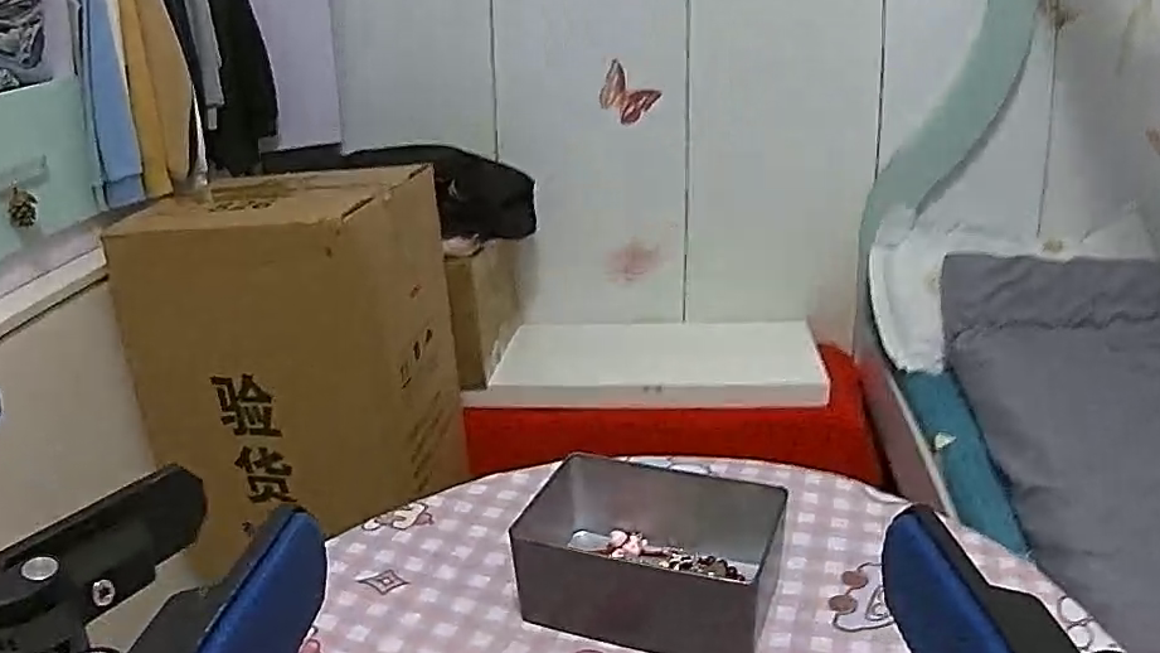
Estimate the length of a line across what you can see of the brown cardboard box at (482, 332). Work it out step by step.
Physical size ≈ 25.6 cm
Edge pixels: (481, 246), (484, 386)
Size in pixels = √((484 − 481)² + (386 − 246)²) = 140 px
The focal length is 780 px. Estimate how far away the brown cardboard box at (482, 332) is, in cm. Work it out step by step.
Depth = focal length × physical size ÷ size in pixels = 780 × 25.6 ÷ 140 = 142.6 cm
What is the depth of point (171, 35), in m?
1.142
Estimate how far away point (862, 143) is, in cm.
151.0
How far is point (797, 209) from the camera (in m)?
1.577
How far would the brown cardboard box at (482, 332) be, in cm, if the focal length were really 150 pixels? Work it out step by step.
Depth = focal length × physical size ÷ size in pixels = 150 × 25.6 ÷ 140 = 27.4 cm
